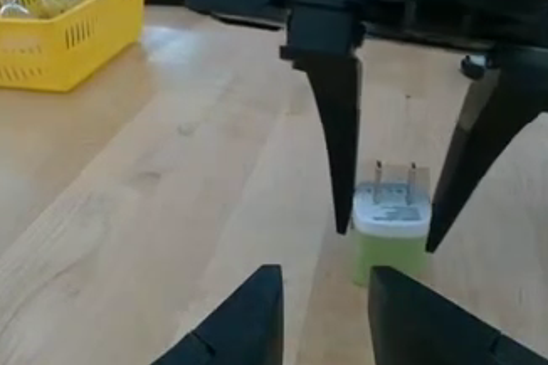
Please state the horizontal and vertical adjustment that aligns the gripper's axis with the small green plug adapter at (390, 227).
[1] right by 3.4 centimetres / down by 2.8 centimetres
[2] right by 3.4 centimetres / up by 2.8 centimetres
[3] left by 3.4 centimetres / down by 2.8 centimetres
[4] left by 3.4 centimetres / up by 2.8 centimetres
[1] right by 3.4 centimetres / down by 2.8 centimetres

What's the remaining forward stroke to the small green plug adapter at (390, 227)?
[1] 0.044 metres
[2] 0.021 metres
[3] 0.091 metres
[3] 0.091 metres

